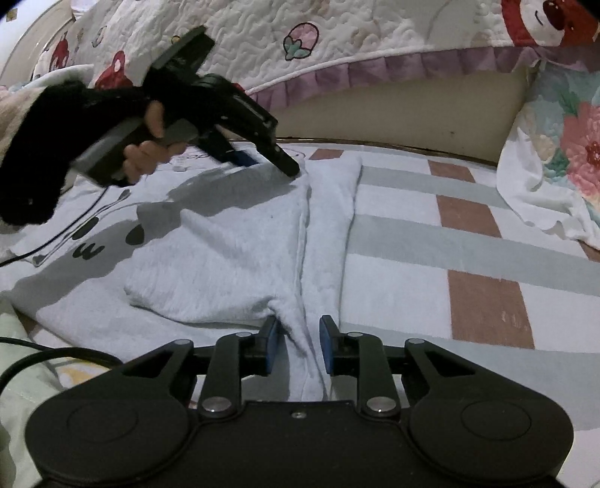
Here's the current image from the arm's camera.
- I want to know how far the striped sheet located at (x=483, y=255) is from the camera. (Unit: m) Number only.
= 0.23
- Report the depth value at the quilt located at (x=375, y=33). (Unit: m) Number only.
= 0.32
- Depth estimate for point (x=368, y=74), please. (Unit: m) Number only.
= 0.36
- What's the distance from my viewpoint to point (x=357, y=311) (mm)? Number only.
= 199
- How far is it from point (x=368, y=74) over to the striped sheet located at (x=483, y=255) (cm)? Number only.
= 33
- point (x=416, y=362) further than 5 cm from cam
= Yes
